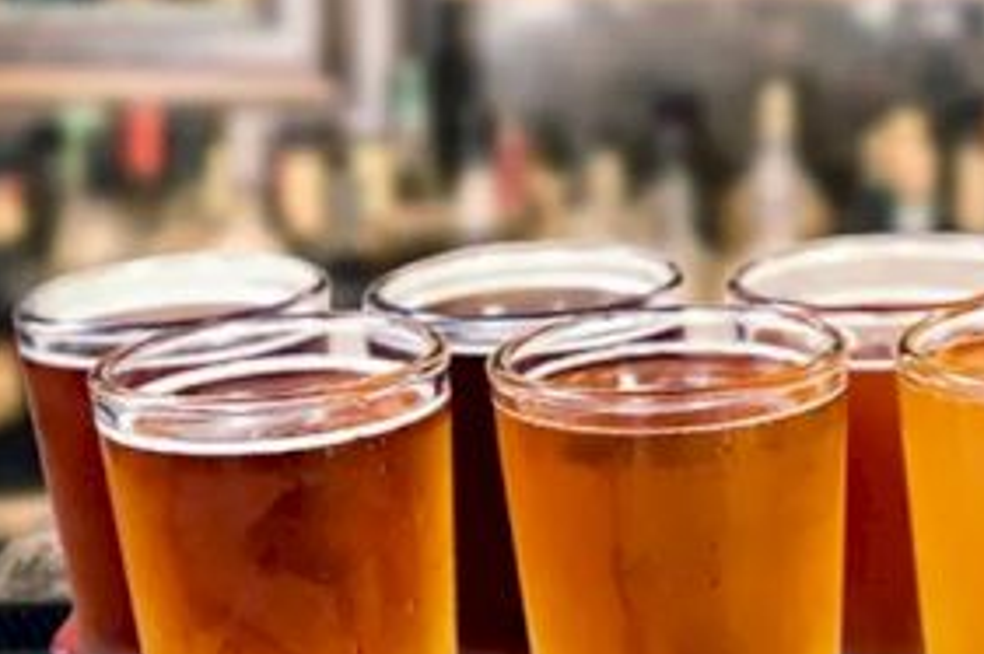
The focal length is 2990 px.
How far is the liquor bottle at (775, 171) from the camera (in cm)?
295.1
